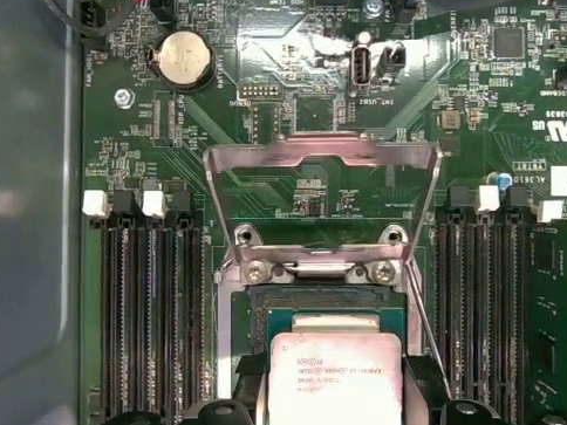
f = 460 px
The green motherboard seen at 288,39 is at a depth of 175 mm.
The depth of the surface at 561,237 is 145 mm.
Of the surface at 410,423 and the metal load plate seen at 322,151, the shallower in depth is the surface at 410,423.
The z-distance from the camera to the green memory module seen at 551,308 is 150 mm.
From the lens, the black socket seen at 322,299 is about 157 mm away.
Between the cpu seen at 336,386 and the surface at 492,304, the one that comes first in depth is the cpu seen at 336,386.
